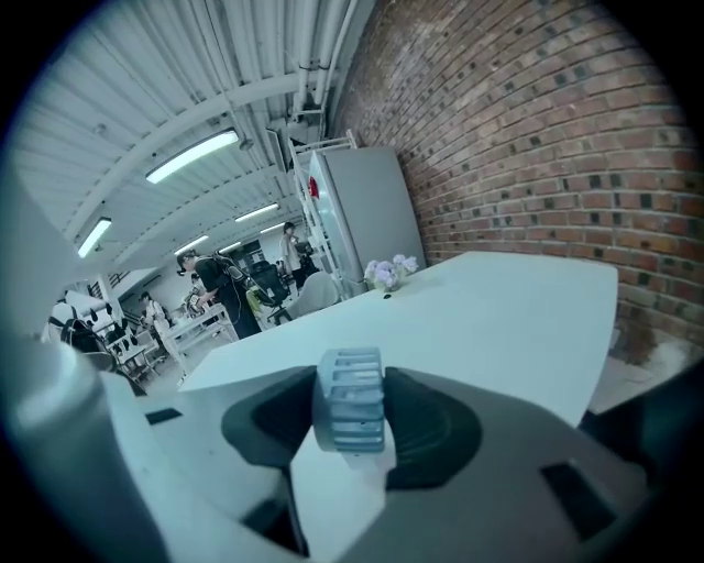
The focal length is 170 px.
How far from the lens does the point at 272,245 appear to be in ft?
13.601

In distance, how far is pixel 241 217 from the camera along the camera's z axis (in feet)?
11.865

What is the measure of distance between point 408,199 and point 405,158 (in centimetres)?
31.2

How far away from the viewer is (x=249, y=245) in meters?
3.948

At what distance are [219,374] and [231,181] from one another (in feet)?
12.399

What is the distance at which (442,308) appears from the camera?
381 millimetres

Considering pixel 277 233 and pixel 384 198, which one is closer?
pixel 384 198

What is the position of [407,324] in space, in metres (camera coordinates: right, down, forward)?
(0.128, 0.098, 0.369)

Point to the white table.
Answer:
(516,319)

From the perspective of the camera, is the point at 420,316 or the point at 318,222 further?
the point at 318,222

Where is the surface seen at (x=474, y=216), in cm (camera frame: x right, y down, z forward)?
(64.4, -35.3, 72.7)

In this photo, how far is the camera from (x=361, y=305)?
1.790ft

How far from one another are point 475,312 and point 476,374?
168 millimetres

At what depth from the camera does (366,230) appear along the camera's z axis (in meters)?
1.003

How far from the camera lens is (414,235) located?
43.73 inches

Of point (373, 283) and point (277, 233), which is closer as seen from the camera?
point (373, 283)

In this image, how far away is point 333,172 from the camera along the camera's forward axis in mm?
885

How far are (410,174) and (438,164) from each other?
0.881 feet
